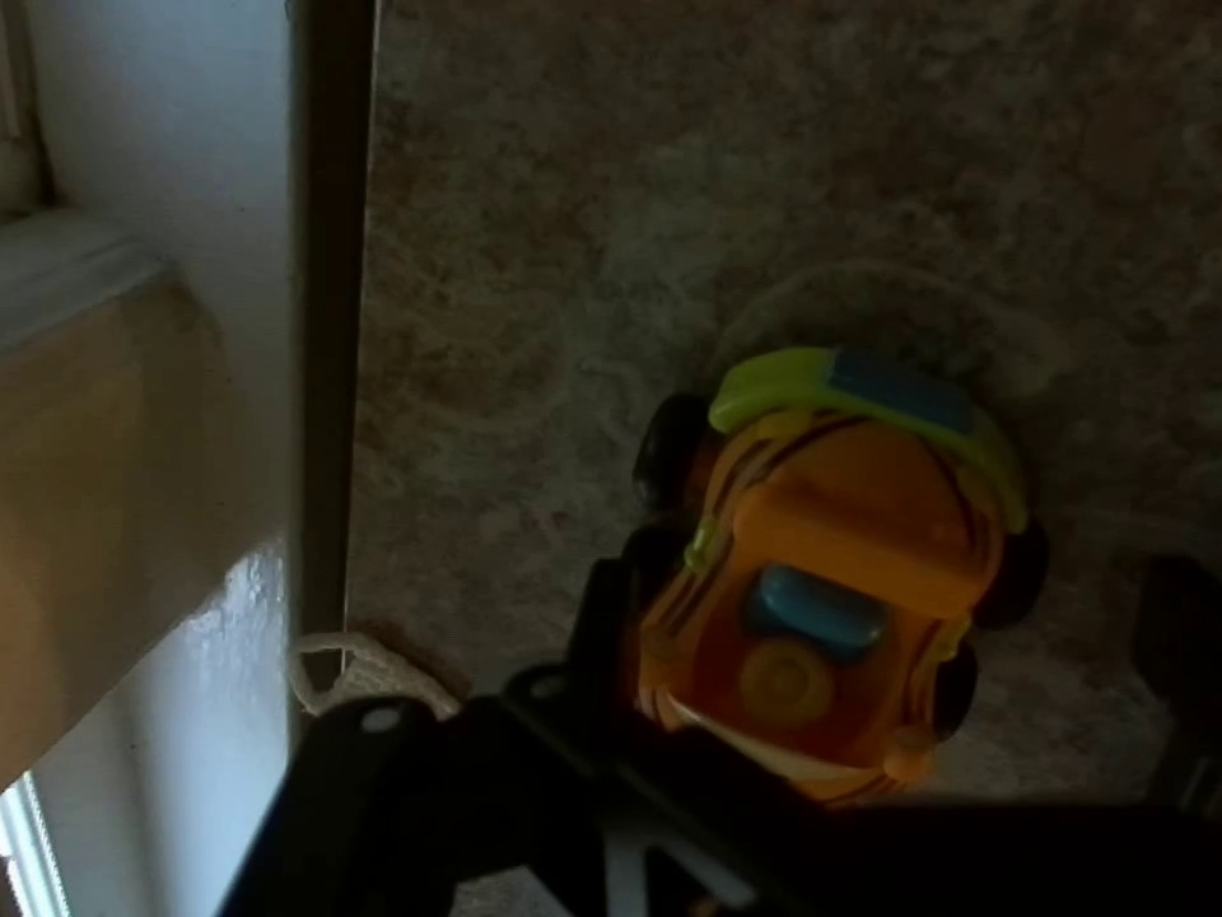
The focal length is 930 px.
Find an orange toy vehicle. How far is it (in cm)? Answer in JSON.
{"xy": [845, 545], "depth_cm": 17.6}
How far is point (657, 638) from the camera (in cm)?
20.7
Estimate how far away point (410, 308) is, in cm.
24.1
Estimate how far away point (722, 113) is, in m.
0.199
